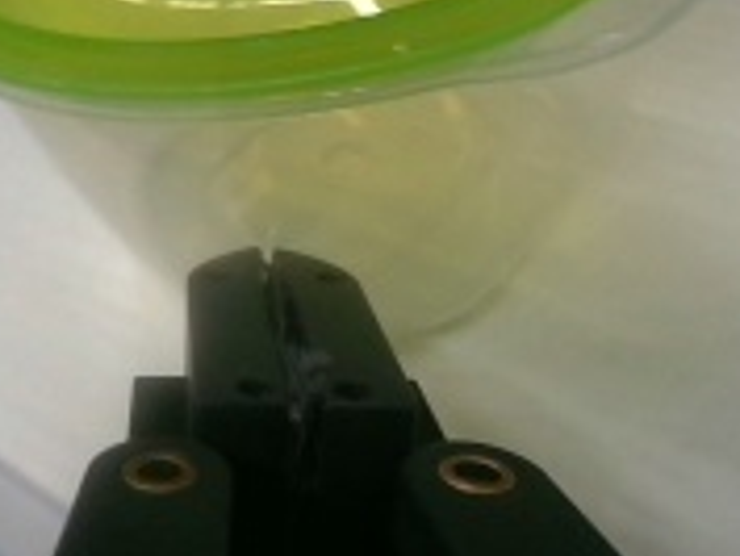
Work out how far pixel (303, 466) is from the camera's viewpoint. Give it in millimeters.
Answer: 81 millimeters.
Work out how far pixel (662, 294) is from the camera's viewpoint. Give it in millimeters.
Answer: 133 millimeters.
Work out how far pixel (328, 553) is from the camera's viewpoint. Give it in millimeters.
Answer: 82 millimeters.
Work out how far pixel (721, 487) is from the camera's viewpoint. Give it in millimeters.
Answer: 114 millimeters.
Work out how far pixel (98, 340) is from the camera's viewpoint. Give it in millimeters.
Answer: 136 millimeters.
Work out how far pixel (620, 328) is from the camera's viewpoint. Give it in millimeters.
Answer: 131 millimeters.
